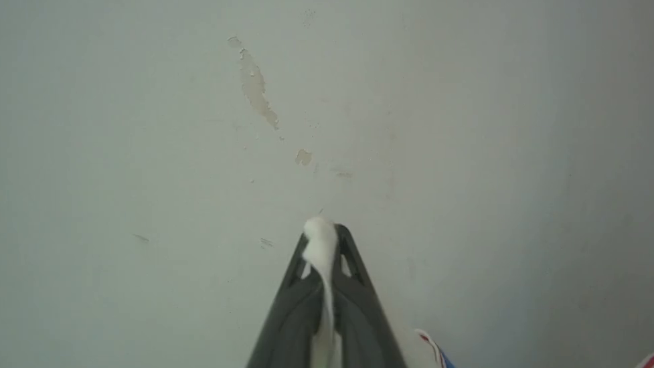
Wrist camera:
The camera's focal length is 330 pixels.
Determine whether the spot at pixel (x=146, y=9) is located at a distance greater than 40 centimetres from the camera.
no
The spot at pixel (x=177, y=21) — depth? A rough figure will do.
24 centimetres
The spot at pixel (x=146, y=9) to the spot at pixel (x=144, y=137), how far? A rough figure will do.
9 centimetres
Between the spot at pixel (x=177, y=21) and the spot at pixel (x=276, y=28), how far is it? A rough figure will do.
7 centimetres
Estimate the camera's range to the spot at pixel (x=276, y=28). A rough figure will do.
26 centimetres
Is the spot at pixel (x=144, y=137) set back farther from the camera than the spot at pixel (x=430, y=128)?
no
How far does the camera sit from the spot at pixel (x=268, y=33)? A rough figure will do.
26 centimetres
